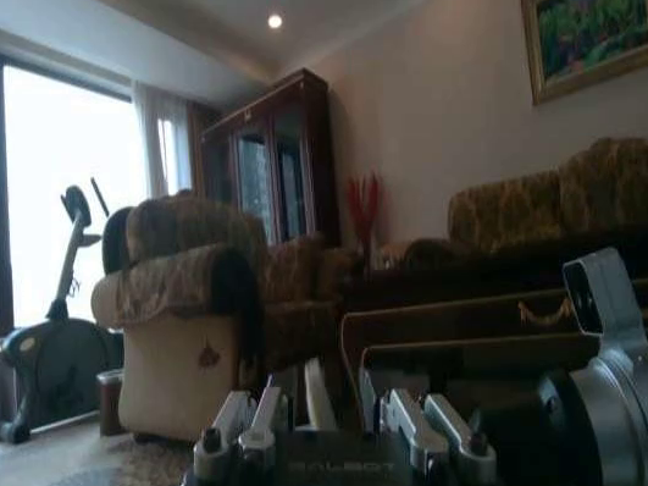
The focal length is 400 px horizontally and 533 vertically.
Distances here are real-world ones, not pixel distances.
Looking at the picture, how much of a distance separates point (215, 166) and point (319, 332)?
3.147 metres

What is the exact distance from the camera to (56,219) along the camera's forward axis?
11.455 ft

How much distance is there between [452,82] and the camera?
3.258m

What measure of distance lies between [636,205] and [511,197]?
0.661 m

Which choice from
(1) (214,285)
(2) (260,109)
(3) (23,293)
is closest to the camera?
(1) (214,285)

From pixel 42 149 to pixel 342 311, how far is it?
3.420 m

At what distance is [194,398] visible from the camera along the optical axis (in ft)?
5.353

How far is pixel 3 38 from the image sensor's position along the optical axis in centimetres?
316.6

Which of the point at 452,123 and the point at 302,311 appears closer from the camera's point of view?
the point at 302,311

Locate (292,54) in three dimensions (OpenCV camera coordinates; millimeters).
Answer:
(-341, -1485, 4185)

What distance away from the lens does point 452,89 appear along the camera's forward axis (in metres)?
3.256

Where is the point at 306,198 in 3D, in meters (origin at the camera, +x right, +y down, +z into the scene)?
(-0.161, -0.302, 3.602)

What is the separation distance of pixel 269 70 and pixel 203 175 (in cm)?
115.2

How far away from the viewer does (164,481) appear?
142.5cm

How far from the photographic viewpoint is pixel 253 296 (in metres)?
1.638

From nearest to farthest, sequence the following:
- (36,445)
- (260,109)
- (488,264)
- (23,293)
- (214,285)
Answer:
(488,264) → (214,285) → (36,445) → (23,293) → (260,109)

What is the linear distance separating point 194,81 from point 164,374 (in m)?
2.911

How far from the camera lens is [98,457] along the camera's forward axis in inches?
69.71

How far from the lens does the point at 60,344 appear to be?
2.552m

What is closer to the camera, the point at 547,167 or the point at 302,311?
the point at 302,311

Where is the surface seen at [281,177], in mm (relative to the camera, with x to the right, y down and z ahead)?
(-421, -475, 3850)

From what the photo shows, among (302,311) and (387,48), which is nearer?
(302,311)

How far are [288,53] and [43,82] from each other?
2.326 m
